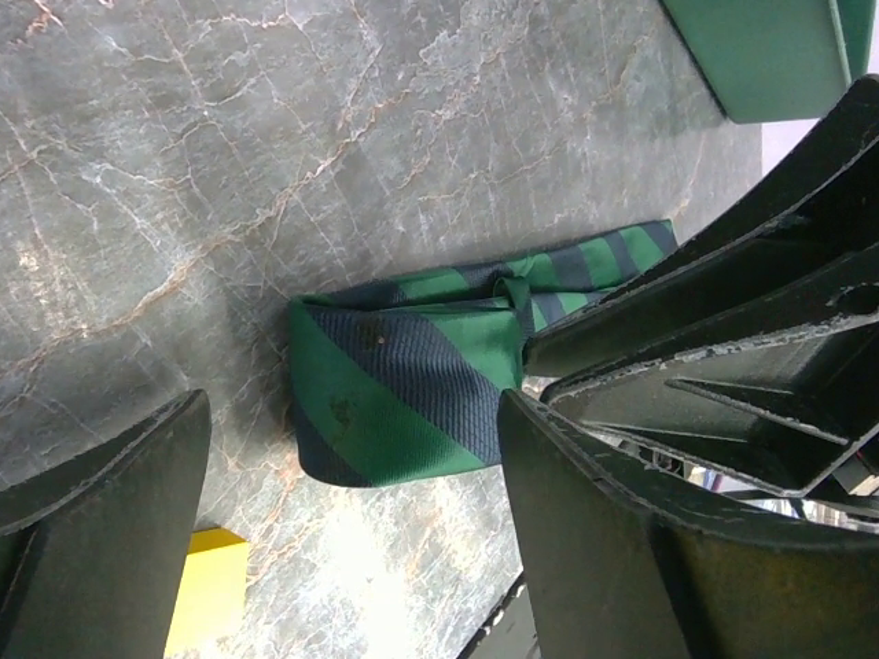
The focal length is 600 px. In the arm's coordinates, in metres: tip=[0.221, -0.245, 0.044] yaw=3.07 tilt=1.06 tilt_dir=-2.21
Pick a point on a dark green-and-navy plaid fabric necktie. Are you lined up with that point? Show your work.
Dark green-and-navy plaid fabric necktie: pixel (405, 342)
Where the gripper would land if it went straight down: (332, 401)
Error right in the picture ≈ 0.014 m
Error up in the picture ≈ 0.015 m
Picture right, in the arm's axes = (cos(yaw), sin(yaw)) = (cos(3.07), sin(3.07)) = (-0.997, 0.072)
Picture up, in the arm's axes = (-sin(yaw), cos(yaw)) = (-0.072, -0.997)
Move = error right × picture right + error up × picture up = 0.014 × (-0.997, 0.072) + 0.015 × (-0.072, -0.997) = (-0.015, -0.014) m
Goal = tip + move = (0.221, -0.245) + (-0.015, -0.014) = (0.206, -0.259) m
Length of the move = √((-0.015)² + (-0.014)²) = 0.021 m
Lined up (within 0.02 m)? 0.021 ≥ 0.02, so no
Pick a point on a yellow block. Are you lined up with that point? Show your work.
Yellow block: pixel (212, 591)
Where the gripper would land if it went straight down: (332, 401)
Error right in the picture ≈ -0.025 m
Error up in the picture ≈ -0.049 m
Picture right, in the arm's axes = (cos(yaw), sin(yaw)) = (cos(3.07), sin(3.07)) = (-0.997, 0.072)
Picture up, in the arm's axes = (-sin(yaw), cos(yaw)) = (-0.072, -0.997)
Move = error right × picture right + error up × picture up = -0.025 × (-0.997, 0.072) + (-0.049) × (-0.072, -0.997) = (0.028, 0.047) m
Goal = tip + move = (0.221, -0.245) + (0.028, 0.047) = (0.249, -0.198) m
Length of the move = √(0.028² + 0.047²) = 0.055 m
Lined up (within 0.02 m)? 0.055 ≥ 0.02, so no
